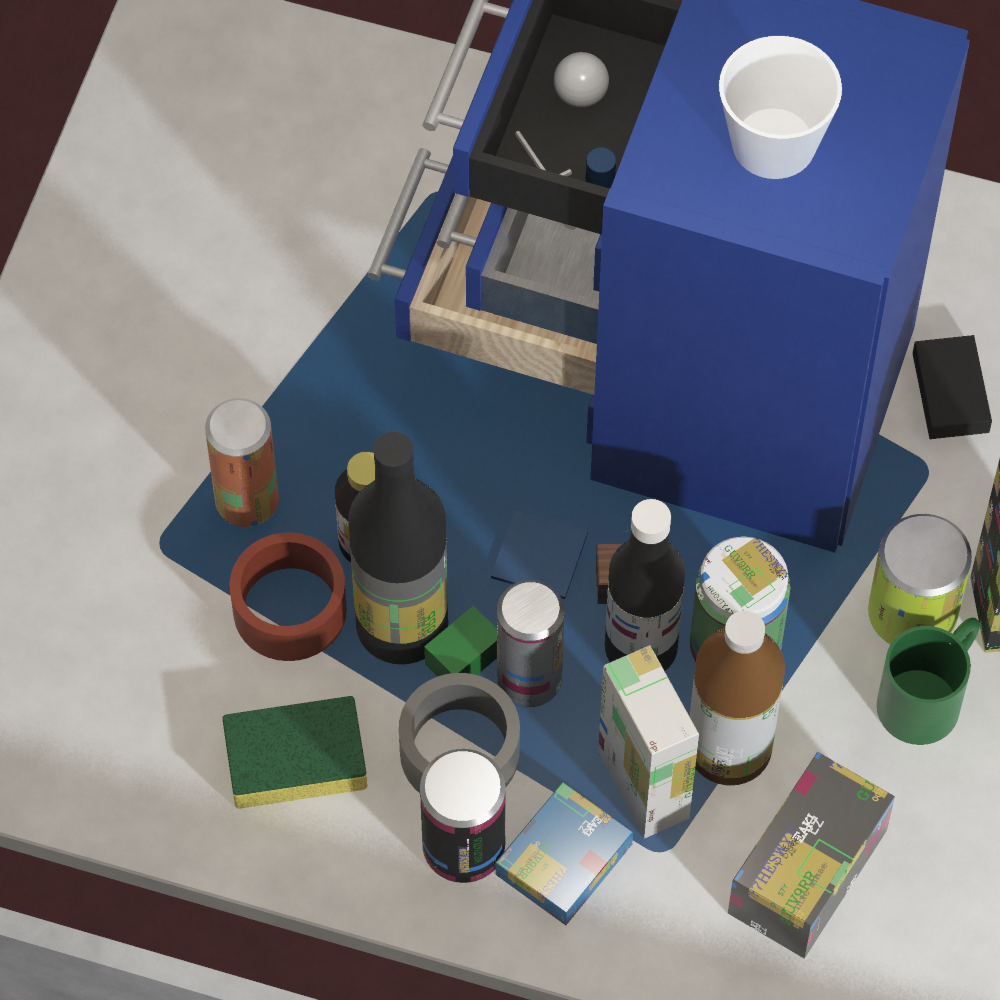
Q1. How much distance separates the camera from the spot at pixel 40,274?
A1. Close to 3.32 m.

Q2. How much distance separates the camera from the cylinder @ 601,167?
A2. Close to 2.92 m.

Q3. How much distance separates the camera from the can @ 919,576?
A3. Close to 3.06 m.

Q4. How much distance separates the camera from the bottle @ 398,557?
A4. Close to 2.98 m.

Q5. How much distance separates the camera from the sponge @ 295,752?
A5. Close to 3.08 m.

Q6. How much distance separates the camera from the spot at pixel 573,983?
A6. Close to 3.02 m.

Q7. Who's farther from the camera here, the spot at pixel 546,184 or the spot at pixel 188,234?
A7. The spot at pixel 188,234 is further away.

